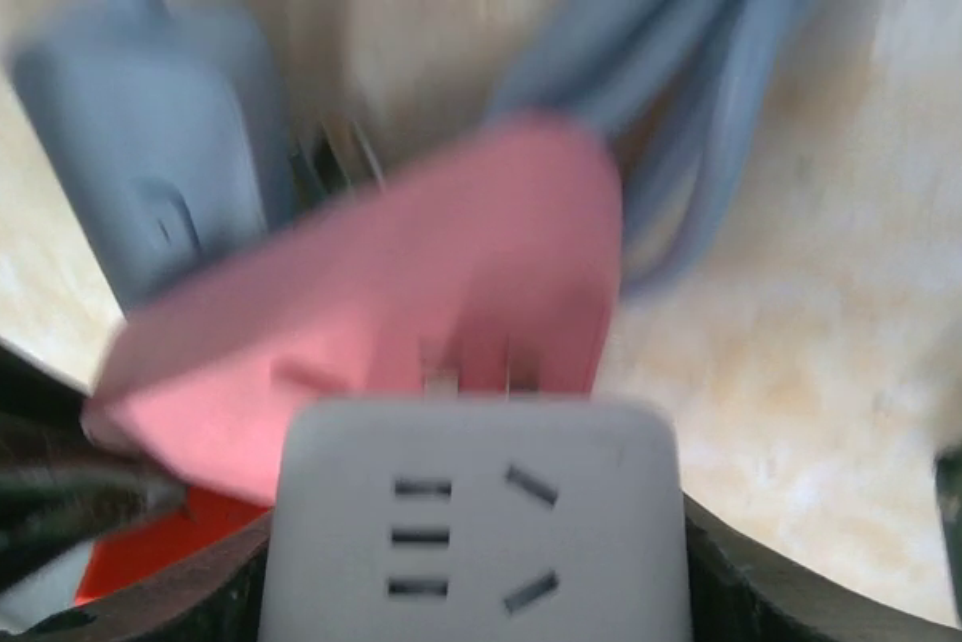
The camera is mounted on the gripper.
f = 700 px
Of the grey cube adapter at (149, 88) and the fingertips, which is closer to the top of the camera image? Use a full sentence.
The grey cube adapter at (149, 88) is nearer the top of the camera image than the fingertips.
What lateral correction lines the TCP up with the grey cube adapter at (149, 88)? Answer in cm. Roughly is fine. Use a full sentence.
Taken left-right from the claw, the grey cube adapter at (149, 88) is located 6 cm to the left.
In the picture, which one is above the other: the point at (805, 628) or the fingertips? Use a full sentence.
The fingertips appear above the point at (805, 628) in the picture.
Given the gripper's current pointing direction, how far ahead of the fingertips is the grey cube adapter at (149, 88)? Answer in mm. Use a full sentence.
Depth-wise, along the approach, the grey cube adapter at (149, 88) lies in front of the fingers by 46 mm.
